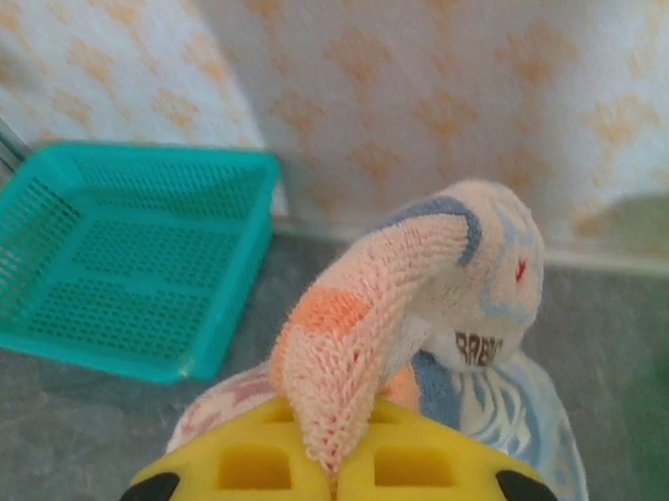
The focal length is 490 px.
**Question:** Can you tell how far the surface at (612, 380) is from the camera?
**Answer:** Approximately 43.7 centimetres.

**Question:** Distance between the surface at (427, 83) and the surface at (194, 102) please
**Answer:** About 24.3 centimetres, straight-line.

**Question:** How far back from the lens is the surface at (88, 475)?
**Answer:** Its depth is about 48.1 centimetres.

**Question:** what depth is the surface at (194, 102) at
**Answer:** Maybe 50.6 centimetres.

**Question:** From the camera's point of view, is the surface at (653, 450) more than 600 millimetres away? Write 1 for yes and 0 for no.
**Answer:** 0

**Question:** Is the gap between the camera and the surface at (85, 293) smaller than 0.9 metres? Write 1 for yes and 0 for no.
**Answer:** 1

